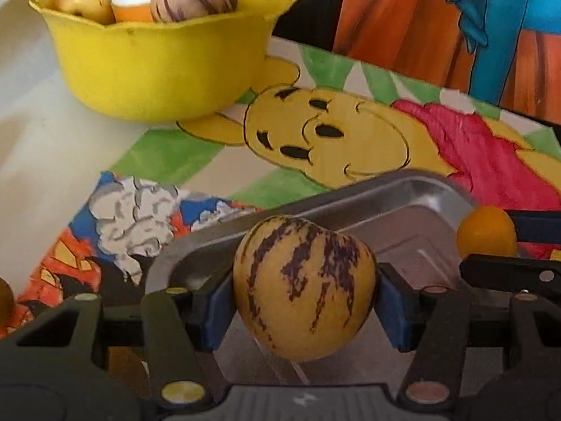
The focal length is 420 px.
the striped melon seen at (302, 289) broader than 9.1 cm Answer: No
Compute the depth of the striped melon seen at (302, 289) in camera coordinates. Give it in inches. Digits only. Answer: 4.7
